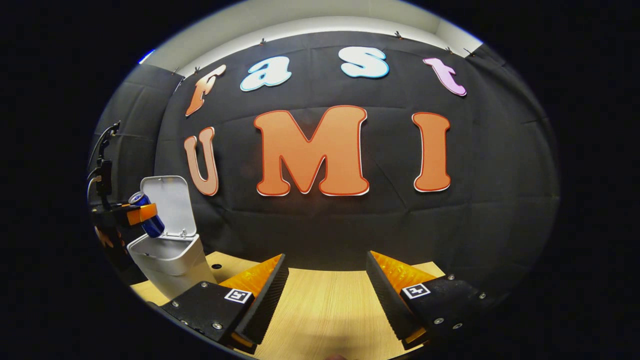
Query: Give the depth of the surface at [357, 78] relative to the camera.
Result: 419 millimeters
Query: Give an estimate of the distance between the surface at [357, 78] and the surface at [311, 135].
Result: 289 millimeters
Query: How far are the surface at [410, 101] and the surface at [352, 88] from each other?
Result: 200 millimeters
